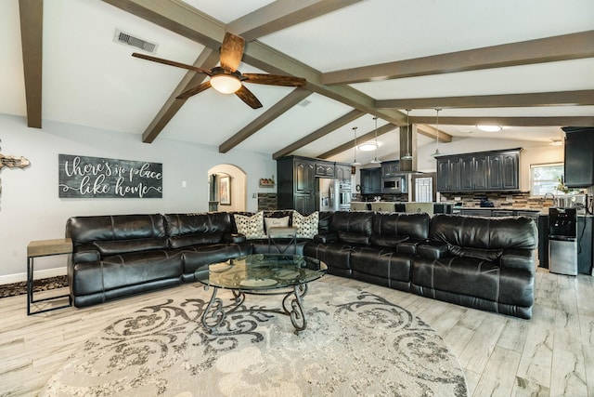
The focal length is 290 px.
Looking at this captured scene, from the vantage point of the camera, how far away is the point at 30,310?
3.02 metres

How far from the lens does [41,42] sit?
9.40ft

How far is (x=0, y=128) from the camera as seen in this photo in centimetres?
405

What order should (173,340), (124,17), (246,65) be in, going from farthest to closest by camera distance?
(246,65) → (124,17) → (173,340)

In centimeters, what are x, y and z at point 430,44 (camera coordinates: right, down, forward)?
(142, -165, 312)

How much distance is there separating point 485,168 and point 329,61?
576 centimetres

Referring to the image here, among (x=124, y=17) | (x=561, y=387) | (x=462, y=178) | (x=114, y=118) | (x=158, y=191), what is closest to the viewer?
(x=561, y=387)

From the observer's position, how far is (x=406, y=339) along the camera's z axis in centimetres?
238

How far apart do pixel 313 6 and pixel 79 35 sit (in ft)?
8.14

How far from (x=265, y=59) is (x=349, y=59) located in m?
1.06

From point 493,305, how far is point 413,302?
755 millimetres

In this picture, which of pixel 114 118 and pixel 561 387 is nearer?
pixel 561 387

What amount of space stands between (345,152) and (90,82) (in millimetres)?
6939

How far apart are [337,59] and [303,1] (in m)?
1.40

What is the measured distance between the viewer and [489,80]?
382 cm

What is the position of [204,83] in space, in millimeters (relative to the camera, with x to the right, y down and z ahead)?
(-996, -1241, 3150)

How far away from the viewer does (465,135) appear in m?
7.81

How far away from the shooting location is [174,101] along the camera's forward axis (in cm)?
425

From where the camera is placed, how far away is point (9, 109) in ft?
13.2

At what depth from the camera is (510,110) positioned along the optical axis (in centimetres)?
498

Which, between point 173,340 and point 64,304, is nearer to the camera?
point 173,340

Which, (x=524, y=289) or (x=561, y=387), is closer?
(x=561, y=387)

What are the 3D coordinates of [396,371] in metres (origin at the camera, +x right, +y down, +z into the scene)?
(0.67, 1.15, 1.95)
